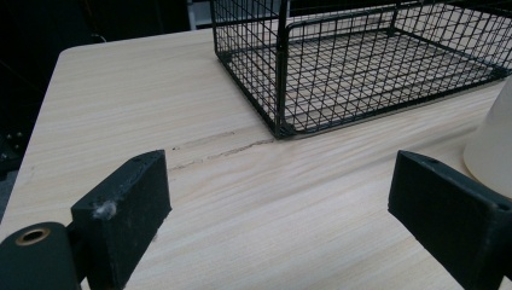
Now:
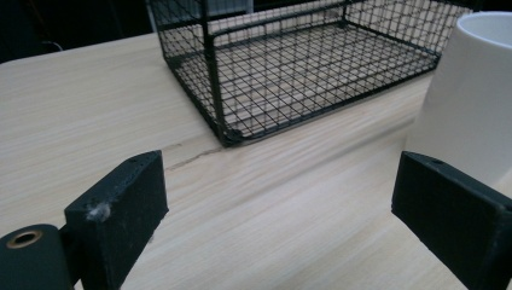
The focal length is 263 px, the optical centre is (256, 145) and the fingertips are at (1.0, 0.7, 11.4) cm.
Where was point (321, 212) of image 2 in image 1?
[376, 209]
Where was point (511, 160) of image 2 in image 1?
out of view
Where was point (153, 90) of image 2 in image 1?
[206, 80]
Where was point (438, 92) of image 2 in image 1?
[505, 105]
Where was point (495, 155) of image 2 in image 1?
out of view
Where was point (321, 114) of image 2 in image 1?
[373, 116]
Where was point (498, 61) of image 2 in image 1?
out of view
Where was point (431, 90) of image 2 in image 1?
[498, 102]
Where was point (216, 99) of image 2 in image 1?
[280, 90]
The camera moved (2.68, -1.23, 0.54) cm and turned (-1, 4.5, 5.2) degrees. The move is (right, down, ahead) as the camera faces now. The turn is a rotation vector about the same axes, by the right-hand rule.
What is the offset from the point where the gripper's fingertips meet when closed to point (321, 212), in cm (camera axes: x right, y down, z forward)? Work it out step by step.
Match in image 1: (376, 209)
Lens distortion: small
With the camera's turn undone = (376, 209) rotated by (1, -4.5, -5.2) degrees = (356, 192)
Disparity in x = 356 - 321 = 35 px
Pixels from centre = 356 - 256 = 100 px
Depth = (focal length * move right - pixels from centre * move ahead) / disparity = (263 * 2.68 - 100 * 0.54) / 35 = (704.84 - 54) / 35 = 650.84 / 35 = 18.6 cm
Right of the camera = (x - centre x) * depth / focal length = (321 - 256) * 18.6 / 263 = 4.6 cm
Down from the camera = (y - centre y) * depth / focal length = (212 - 145) * 18.6 / 263 = 4.7 cm
Offset = (right, down, depth) - fingertips = (4.6, 4.7, 18.6) - (1.0, 0.7, 11.4) = (3.6, 4.0, 7.2) cm
Would closing now pinch that exact spot? no
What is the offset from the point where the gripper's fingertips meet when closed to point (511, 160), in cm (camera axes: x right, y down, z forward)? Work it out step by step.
Match in image 1: out of view, so can't triangulate
Depth by eye ~ 16.4 cm
Right of the camera ~ 16.1 cm
Down from the camera ~ 0.9 cm
Offset = (right, down, depth) - fingertips = (16.1, 0.9, 16.4) - (1.0, 0.7, 11.4) = (15.1, 0.2, 5.0) cm
Would closing now pinch that exact spot? no
